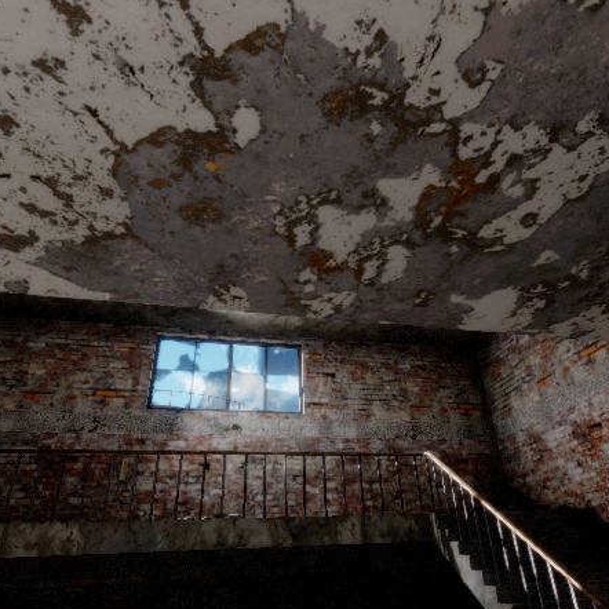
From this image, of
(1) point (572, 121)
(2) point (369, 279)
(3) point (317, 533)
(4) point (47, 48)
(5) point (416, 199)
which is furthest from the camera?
(3) point (317, 533)

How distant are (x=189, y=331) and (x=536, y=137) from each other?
6677 mm

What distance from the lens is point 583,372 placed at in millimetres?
6238

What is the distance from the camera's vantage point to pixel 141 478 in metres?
6.57

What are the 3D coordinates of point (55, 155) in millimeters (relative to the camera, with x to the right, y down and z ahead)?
(-1285, -767, 2406)

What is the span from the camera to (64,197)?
266 cm

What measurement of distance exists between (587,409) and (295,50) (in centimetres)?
639

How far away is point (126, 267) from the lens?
324cm

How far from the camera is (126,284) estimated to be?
11.2ft

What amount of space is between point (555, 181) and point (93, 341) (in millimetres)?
7192

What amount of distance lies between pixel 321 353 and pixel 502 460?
3.88 m

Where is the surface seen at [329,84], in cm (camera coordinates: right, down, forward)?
(12, -100, 208)

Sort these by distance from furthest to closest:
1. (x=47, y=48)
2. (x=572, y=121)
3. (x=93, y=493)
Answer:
(x=93, y=493) > (x=572, y=121) > (x=47, y=48)

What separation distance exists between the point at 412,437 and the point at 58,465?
5667 mm

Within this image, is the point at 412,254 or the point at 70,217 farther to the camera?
the point at 412,254

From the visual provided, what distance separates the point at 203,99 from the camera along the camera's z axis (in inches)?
84.5

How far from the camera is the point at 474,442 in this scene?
7903 millimetres

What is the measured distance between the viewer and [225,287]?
348 cm

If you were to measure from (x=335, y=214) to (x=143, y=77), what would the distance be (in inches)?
49.3

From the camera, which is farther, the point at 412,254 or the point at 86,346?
the point at 86,346

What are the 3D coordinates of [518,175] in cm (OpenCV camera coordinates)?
(125, -74, 255)

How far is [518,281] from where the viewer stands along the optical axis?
3481 mm

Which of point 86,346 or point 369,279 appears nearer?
point 369,279
